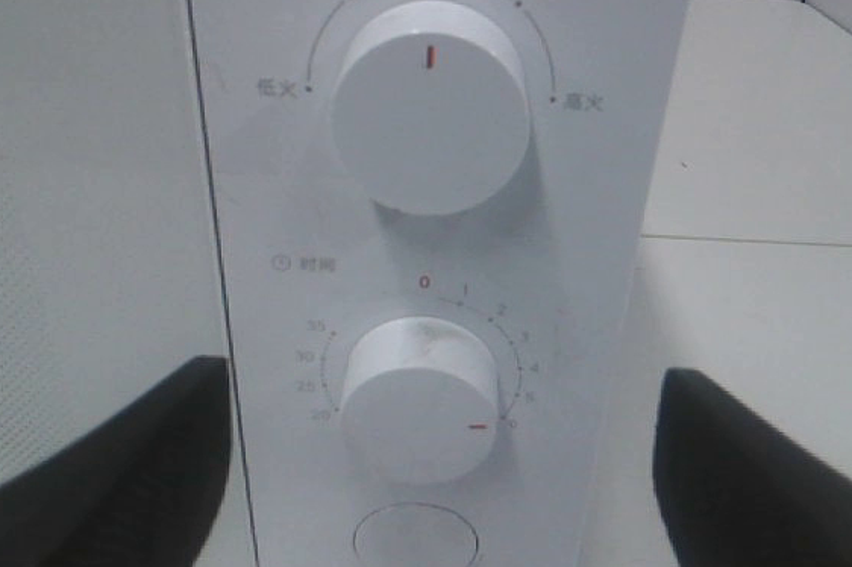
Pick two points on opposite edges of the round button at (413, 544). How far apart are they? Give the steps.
True size ≈ 3.5 cm
Endpoints: (353, 536), (476, 554)
Apparent size = √((476 - 353)² + (554 - 536)²) = 124 px
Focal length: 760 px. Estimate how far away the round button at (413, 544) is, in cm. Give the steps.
Depth = focal length · true size / apparent size = 760 · 3.5 / 124 = 21.5 cm
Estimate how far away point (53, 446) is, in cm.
19.7
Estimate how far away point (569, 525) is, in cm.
21.1
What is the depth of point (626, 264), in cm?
16.8
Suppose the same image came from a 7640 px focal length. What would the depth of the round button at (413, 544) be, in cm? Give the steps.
Depth = focal length · true size / apparent size = 7640 · 3.5 / 124 = 215.6 cm
